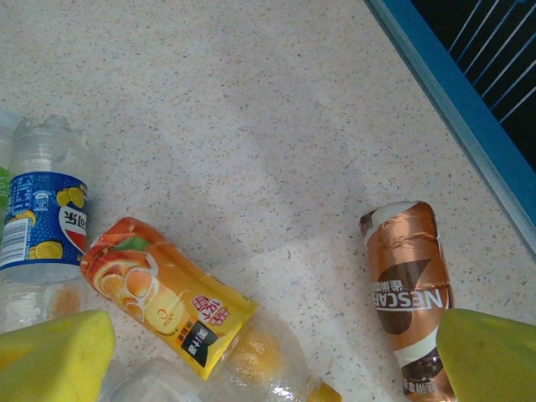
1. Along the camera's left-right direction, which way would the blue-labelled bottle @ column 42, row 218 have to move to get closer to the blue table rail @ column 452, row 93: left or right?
right
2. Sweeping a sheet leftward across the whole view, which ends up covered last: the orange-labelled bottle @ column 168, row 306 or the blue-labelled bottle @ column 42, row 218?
the blue-labelled bottle
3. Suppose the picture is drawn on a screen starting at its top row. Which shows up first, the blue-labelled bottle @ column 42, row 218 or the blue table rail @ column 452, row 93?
the blue table rail
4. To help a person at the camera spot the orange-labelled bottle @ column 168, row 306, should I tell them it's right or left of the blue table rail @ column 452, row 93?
left
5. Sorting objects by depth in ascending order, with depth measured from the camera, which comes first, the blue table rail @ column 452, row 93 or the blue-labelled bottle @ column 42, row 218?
the blue-labelled bottle
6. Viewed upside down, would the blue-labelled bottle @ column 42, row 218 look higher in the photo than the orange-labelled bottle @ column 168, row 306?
no
